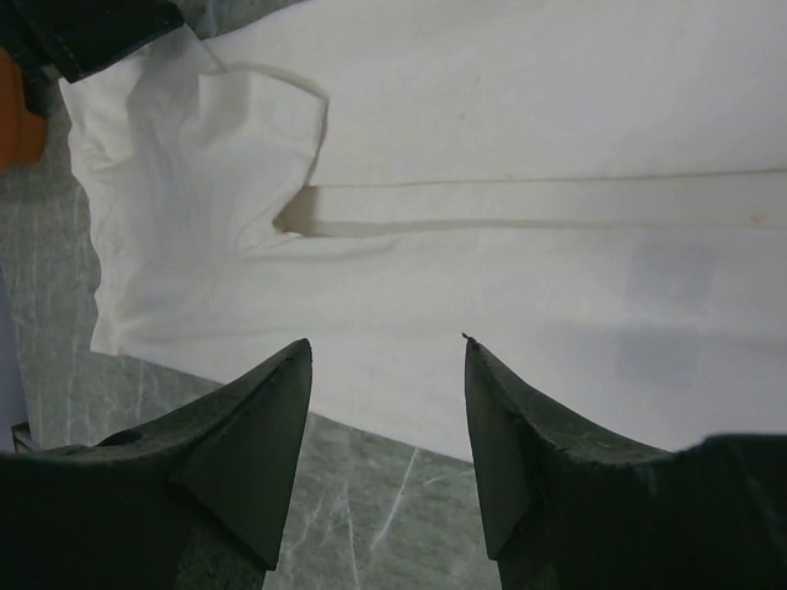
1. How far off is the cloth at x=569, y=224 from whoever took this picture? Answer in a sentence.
That's 213 mm.
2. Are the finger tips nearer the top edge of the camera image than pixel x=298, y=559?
Yes.
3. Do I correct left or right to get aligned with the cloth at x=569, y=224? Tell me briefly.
Should be right.
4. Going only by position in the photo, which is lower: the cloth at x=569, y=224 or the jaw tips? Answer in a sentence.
In the photo, the jaw tips appear lower than the cloth at x=569, y=224.
